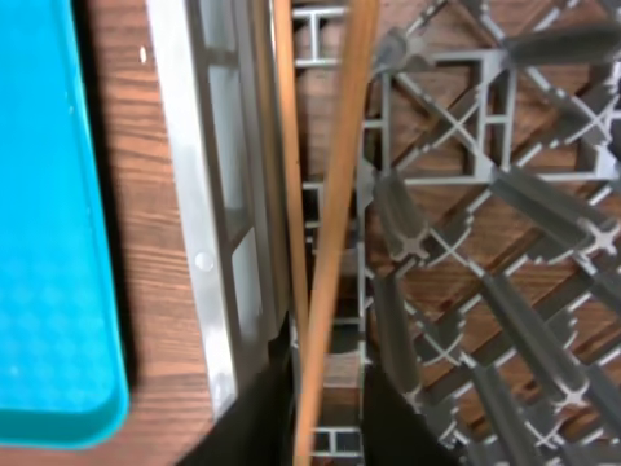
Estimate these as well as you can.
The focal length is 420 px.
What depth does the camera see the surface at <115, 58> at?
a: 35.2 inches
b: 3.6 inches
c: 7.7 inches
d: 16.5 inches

c

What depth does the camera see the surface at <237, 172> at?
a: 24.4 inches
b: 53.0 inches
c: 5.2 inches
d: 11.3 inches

c

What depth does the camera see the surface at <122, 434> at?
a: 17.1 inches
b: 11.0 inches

b

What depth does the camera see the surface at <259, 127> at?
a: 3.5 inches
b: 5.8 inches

b

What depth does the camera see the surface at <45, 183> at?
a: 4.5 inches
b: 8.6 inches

b

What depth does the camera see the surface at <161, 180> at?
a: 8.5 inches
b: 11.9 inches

a

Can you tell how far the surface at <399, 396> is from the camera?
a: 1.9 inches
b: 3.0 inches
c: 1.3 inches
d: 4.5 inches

b

